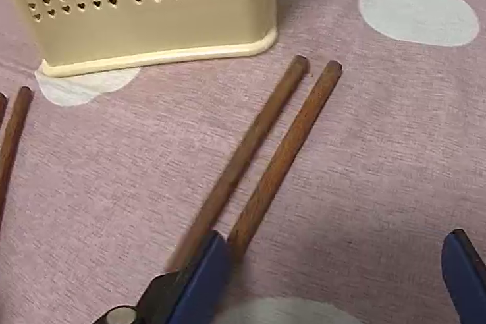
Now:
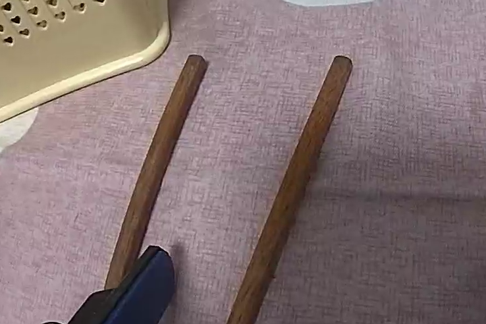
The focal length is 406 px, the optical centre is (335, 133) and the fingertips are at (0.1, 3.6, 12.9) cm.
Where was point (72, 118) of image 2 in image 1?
[176, 83]
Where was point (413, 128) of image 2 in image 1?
[473, 150]
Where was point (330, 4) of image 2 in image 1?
[417, 42]
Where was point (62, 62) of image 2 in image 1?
[175, 34]
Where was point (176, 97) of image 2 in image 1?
[283, 85]
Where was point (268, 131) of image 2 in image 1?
[357, 126]
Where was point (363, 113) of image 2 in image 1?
[435, 131]
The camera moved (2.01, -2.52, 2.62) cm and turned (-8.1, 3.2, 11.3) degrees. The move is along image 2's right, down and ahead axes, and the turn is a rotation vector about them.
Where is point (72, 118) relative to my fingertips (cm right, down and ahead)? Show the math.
Match in image 1: (176, 83)
Lens distortion: too large to triangulate
Depth by eye ≈ 14.3 cm
Right of the camera ≈ -10.9 cm
Down from the camera ≈ -0.6 cm
From the fingertips = (right, down, depth) - fingertips = (-10.9, -0.6, 14.3) - (0.1, 3.6, 12.9) = (-11.0, -4.2, 1.4) cm
Is that point where the fingertips would close? no
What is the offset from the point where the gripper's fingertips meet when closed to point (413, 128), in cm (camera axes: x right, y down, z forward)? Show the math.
Match in image 1: (473, 150)
Lens distortion: small
Corrected for the turn = (473, 150) rotated by (8.1, -3.2, -11.3) degrees = (444, 68)
Shift in y = 68 - 128 = -60 px
Pixels from centre = 68 - 133 = -65 px
Depth = (focal length · move down - pixels from centre · move ahead) / shift = (406 · (-2.52) - (-65) · 2.62) / (-60) = (-1023.12 - (-170.3)) / (-60) = -852.82 / (-60) = 14.2 cm
Right of the camera = (x - centre x) · depth / focal length = (413 - 335) · 14.2 / 406 = 2.7 cm
Down from the camera = (y - centre y) · depth / focal length = (128 - 133) · 14.2 / 406 = -0.2 cm
From the fingertips = (right, down, depth) - fingertips = (2.7, -0.2, 14.2) - (0.1, 3.6, 12.9) = (2.6, -3.8, 1.3) cm
Is that point where the fingertips would close? no
